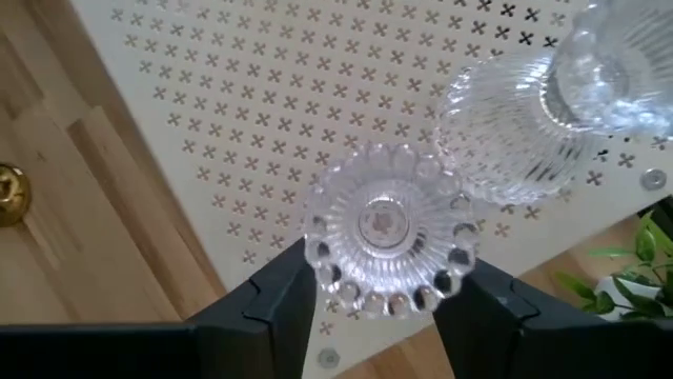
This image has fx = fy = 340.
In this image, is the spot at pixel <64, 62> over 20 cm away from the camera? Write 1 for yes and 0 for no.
1
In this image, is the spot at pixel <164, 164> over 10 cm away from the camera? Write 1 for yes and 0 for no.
1
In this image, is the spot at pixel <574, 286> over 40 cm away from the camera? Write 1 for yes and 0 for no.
0
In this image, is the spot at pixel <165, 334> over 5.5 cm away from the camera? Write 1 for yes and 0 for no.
0
